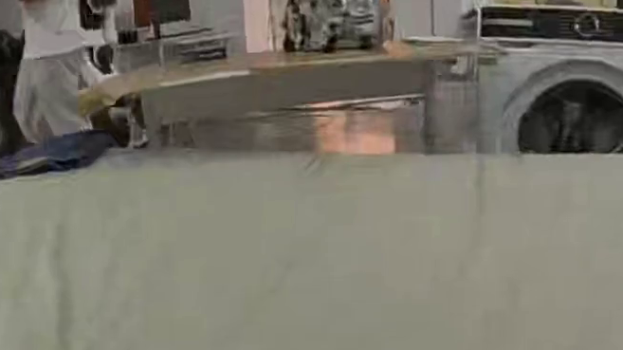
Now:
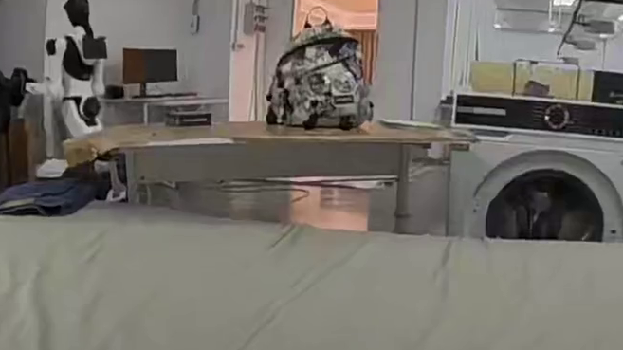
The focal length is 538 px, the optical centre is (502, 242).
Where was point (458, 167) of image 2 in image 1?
[486, 81]
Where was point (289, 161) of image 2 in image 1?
[310, 89]
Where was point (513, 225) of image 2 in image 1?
[545, 137]
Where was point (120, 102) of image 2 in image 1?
[134, 47]
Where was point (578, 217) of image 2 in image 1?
[612, 127]
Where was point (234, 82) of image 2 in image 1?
[248, 13]
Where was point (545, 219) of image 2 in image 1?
[578, 130]
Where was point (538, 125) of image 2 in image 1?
[566, 35]
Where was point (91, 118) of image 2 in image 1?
[106, 65]
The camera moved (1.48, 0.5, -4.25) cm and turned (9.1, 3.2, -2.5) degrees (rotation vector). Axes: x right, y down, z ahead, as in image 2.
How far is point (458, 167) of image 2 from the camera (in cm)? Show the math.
Same point in image 1: (486, 81)
Lens distortion: small
Corrected for the turn = (486, 81) rotated by (-9.1, -3.2, 2.5) degrees = (462, 169)
Shift in x = 462 - 458 = 4 px, too small to triangulate
Estimated depth ≈ 152.9 cm
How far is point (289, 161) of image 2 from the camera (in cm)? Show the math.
Same point in image 1: (310, 89)
Lens distortion: too large to triangulate
Estimated depth ≈ 118.1 cm
